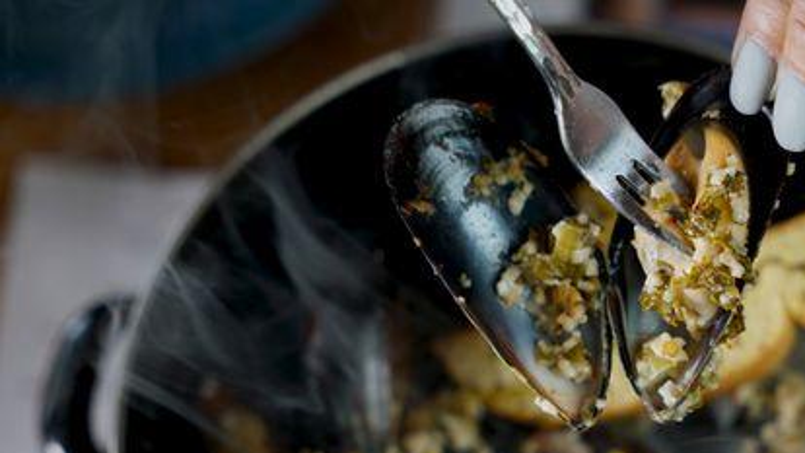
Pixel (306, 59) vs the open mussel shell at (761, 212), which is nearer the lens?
open mussel shell at (761, 212)
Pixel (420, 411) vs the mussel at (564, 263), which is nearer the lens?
mussel at (564, 263)
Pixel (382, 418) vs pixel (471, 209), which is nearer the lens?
pixel (471, 209)
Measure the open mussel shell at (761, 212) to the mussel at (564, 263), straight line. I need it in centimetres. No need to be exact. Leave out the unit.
4
